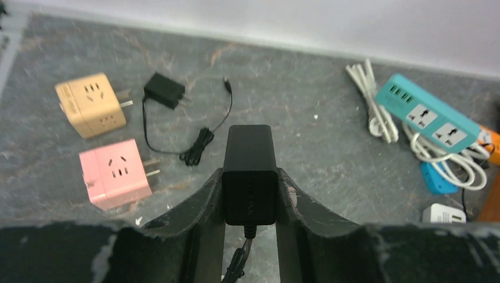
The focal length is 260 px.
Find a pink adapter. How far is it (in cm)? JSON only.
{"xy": [115, 176], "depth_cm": 27.7}
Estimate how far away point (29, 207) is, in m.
0.293
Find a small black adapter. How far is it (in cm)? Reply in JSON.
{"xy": [250, 182], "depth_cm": 11.7}
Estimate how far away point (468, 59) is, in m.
0.622
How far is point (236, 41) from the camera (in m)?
0.478
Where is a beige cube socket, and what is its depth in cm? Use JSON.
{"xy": [91, 107], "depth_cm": 30.1}
